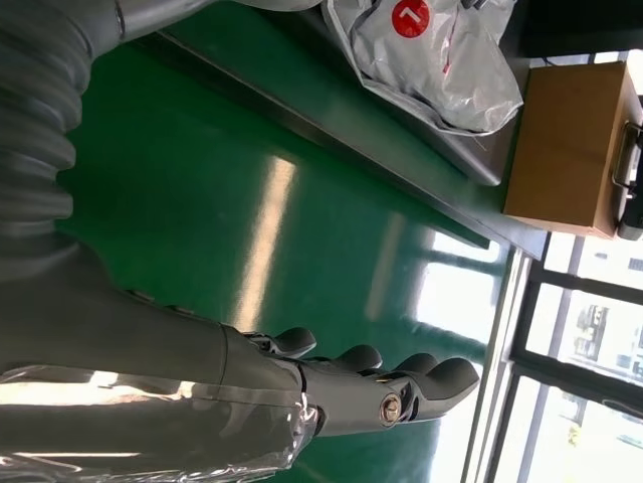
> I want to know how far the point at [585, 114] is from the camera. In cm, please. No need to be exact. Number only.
45
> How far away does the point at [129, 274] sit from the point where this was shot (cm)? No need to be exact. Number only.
26
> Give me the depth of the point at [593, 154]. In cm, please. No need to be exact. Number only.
44
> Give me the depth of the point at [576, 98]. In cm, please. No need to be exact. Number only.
46
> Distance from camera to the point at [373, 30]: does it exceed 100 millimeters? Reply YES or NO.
YES
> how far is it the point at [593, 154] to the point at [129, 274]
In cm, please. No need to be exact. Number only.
46
